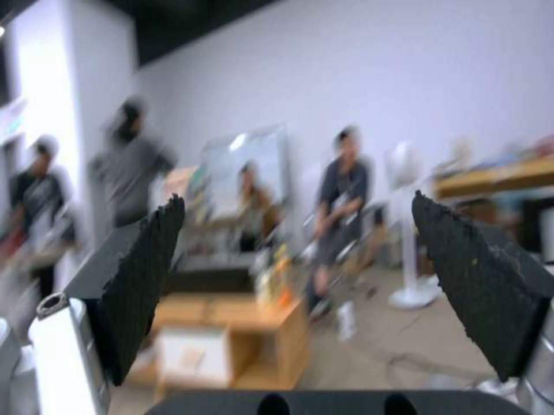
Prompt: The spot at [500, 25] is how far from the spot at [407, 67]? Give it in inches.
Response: Approximately 39.0 in.

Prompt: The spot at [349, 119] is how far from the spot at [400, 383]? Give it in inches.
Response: Approximately 119.9 in.

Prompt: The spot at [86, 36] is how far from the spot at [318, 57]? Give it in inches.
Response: Approximately 124.2 in.

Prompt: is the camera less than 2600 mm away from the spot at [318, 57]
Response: No.

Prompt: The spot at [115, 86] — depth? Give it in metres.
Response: Approximately 3.991 m.

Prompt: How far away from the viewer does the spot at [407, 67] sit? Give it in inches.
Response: Approximately 144.1 in.

